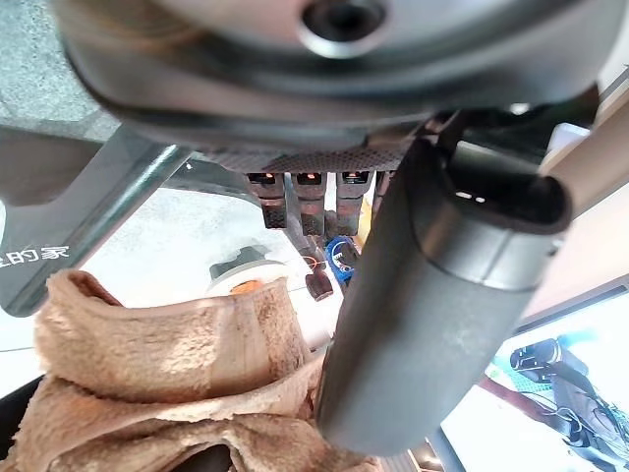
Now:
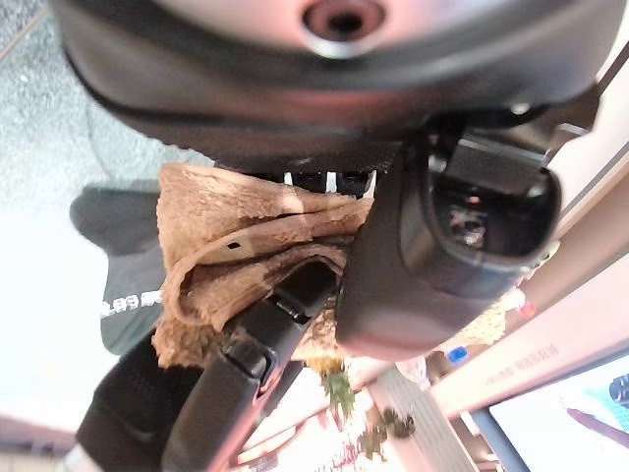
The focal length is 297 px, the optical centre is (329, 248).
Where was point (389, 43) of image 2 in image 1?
on the gripper
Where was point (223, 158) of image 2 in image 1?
on the gripper
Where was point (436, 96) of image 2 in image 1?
on the gripper
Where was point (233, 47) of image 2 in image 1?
on the gripper
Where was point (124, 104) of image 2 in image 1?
on the gripper
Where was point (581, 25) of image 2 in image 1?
on the gripper
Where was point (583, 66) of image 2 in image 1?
on the gripper
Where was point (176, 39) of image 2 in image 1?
on the gripper
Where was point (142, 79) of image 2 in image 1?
on the gripper
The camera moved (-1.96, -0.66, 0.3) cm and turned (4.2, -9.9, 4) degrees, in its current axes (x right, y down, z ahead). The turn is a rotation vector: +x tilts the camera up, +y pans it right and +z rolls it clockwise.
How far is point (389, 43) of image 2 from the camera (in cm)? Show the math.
Same point in image 1: it moves with the camera, so can't triangulate
Depth by eye ≈ 4.3 cm
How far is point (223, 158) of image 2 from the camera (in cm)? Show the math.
Same point in image 1: it moves with the camera, so can't triangulate
Depth by eye ≈ 7.8 cm
